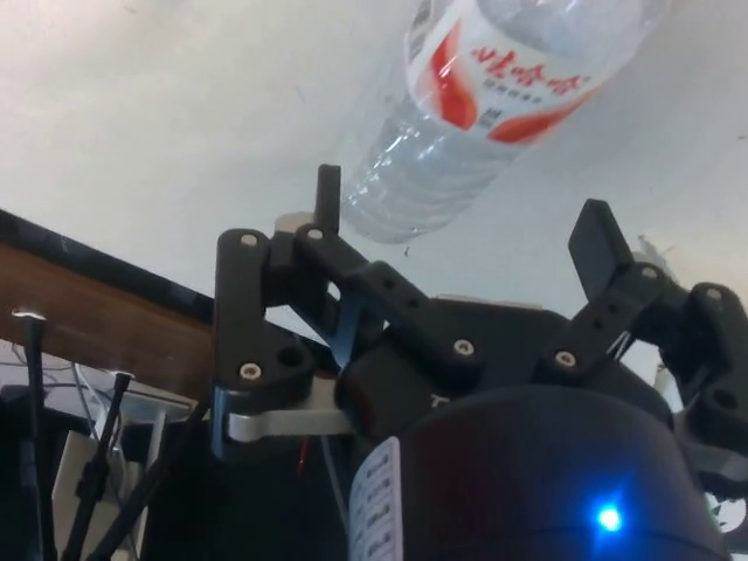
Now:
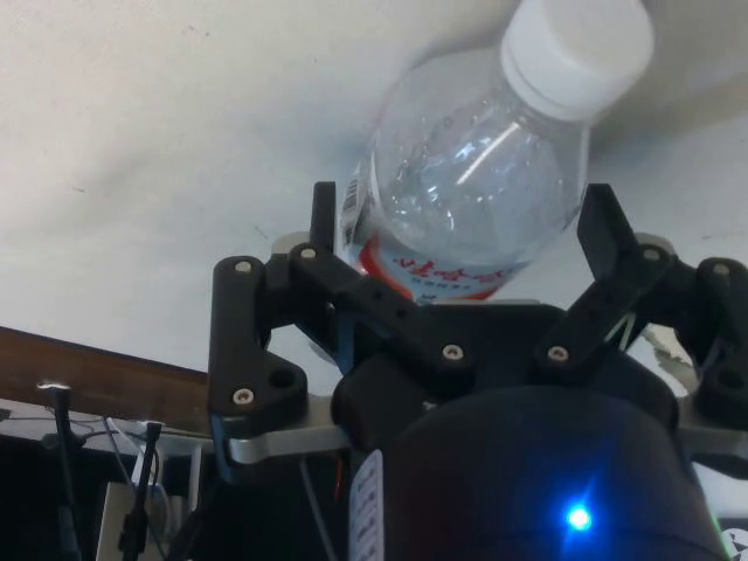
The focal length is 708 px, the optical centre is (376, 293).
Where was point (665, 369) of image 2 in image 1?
hidden
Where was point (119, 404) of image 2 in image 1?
[91, 345]
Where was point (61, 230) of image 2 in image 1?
[92, 74]
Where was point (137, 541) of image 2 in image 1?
[97, 486]
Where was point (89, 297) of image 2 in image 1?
[100, 174]
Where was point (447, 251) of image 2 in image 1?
[528, 40]
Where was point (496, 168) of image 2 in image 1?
out of view
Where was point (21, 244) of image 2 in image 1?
[46, 91]
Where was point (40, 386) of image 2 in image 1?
[15, 313]
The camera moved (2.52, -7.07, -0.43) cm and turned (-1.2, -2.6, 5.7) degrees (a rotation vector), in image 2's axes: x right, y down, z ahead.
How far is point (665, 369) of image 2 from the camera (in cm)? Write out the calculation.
Match in image 1: hidden, so can't triangulate
Estimated depth ≈ 50.7 cm
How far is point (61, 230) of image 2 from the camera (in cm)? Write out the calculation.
Match in image 1: (92, 74)
Lens distortion: small
Without the rotation = (92, 74) rotated by (1.2, 2.6, -5.7) degrees = (106, 89)
Shift in y = 89 - 230 = -141 px
Pixels from centre = 89 - 293 = -204 px
Depth = (focal length * move down - pixels from centre * move ahead) / shift = (708 * (-7.07) - (-204) * (-0.43)) / (-141) = (-5005.56 - 87.72) / (-141) = -5093.28 / (-141) = 36.1 cm
